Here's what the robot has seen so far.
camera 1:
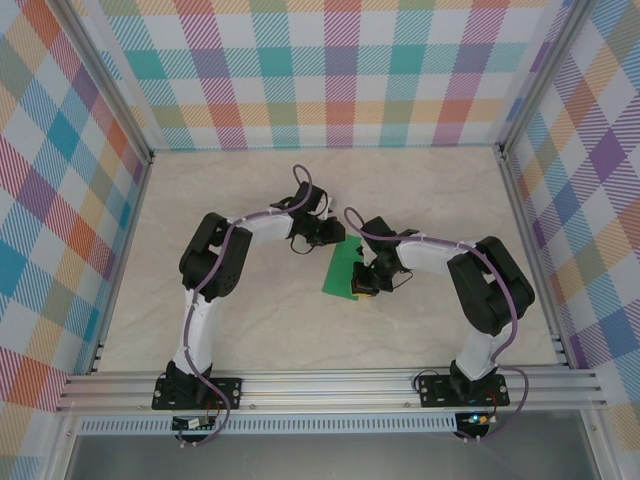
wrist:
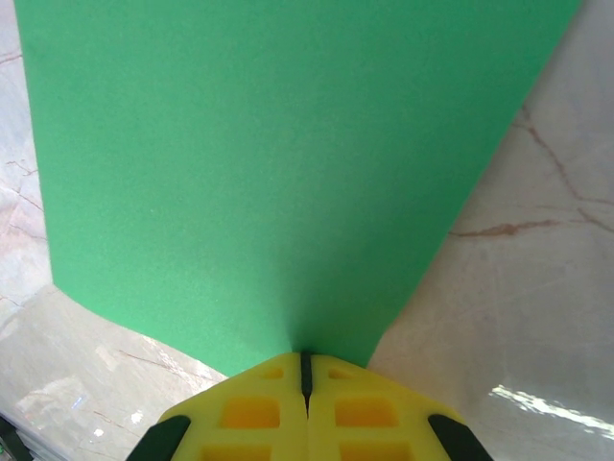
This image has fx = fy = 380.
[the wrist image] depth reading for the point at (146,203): 9 centimeters
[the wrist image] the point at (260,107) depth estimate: 6 centimeters
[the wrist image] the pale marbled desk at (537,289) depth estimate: 6 centimeters
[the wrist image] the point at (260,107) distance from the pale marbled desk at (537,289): 5 centimeters
